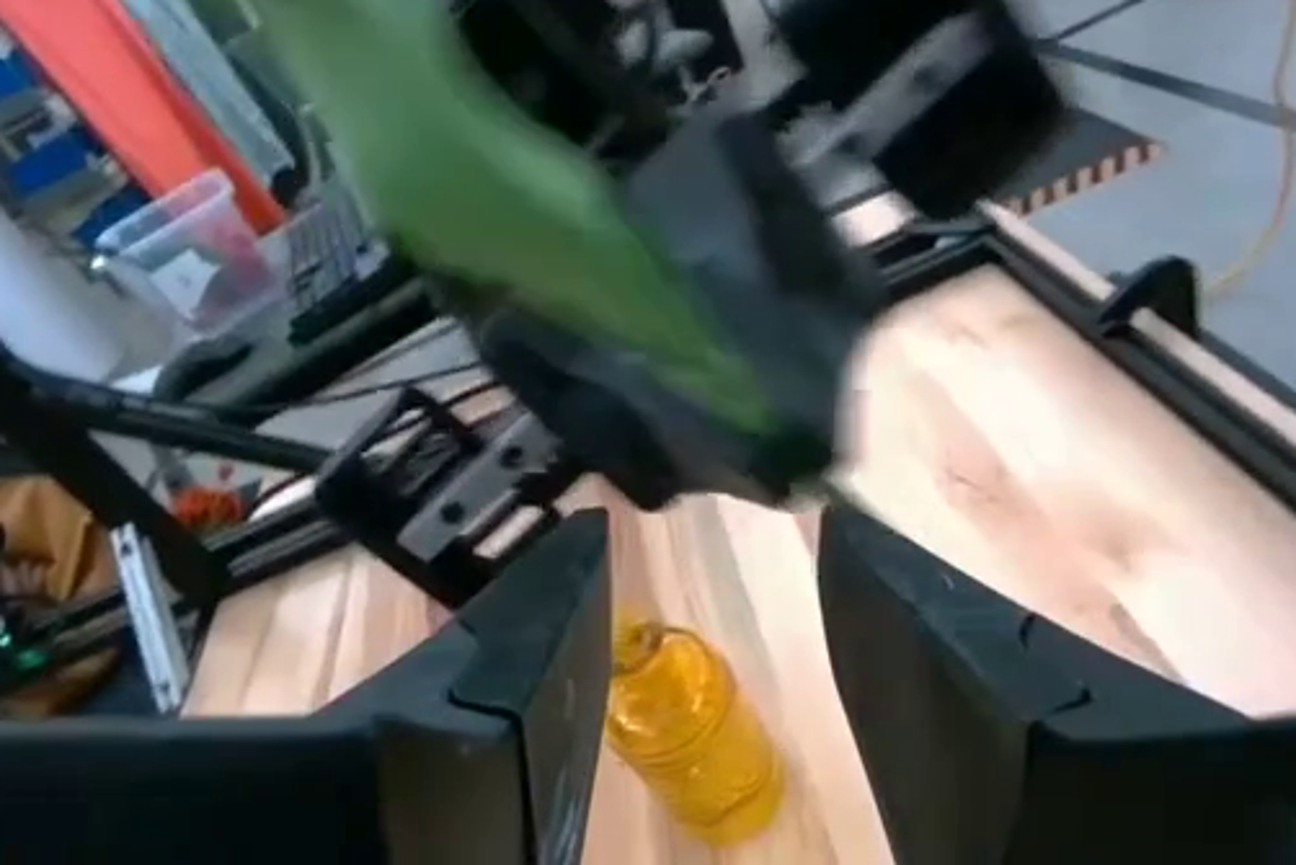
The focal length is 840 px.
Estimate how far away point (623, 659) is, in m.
0.355
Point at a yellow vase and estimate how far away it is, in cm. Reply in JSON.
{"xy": [685, 726], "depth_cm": 35.6}
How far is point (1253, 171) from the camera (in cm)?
201.4
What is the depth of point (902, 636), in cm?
7.7
